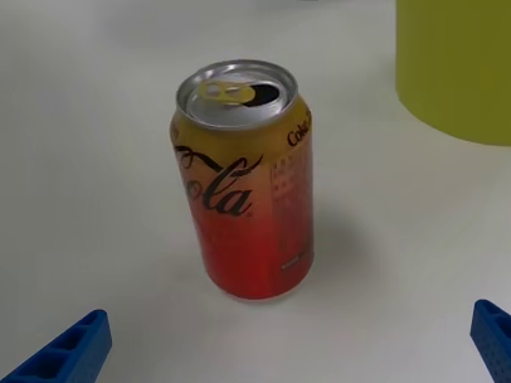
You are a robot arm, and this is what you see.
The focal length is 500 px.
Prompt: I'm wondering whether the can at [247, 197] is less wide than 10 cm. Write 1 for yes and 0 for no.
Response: 1

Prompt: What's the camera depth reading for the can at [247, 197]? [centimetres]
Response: 22.5

